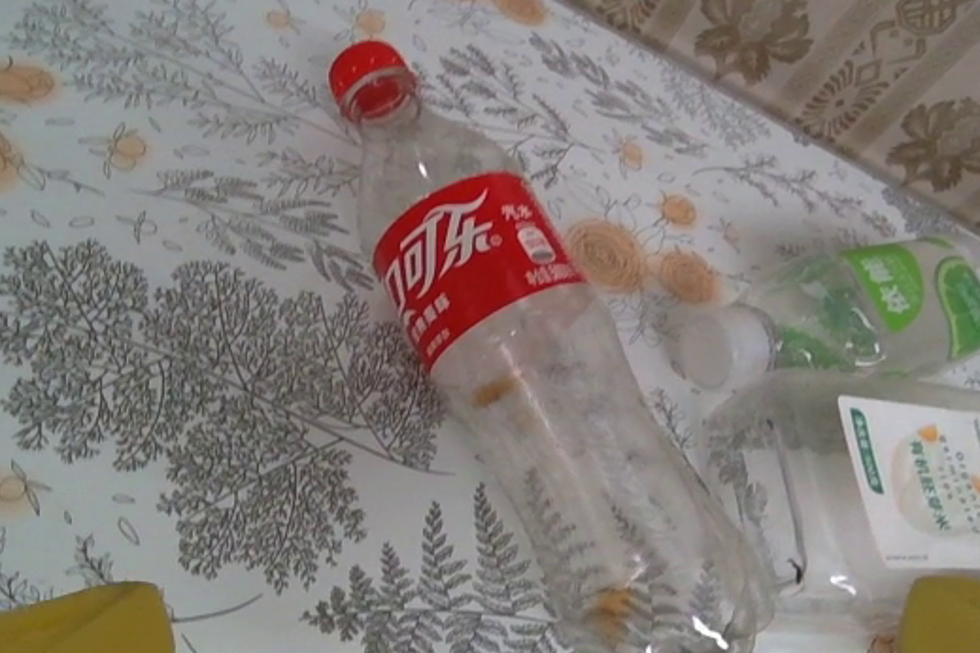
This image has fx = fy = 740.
1. Sorting the red cap seen at (365, 59) and the Coca-Cola bottle seen at (658, 589) by pixel x in descending order, which comes first, the Coca-Cola bottle seen at (658, 589) or the red cap seen at (365, 59)? Return JSON.
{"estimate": "the Coca-Cola bottle"}
2. Is the strip of image to the left of the Coca-Cola bottle seen at (658, 589) wider than the strip to its right? Return JSON.
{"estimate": "yes"}
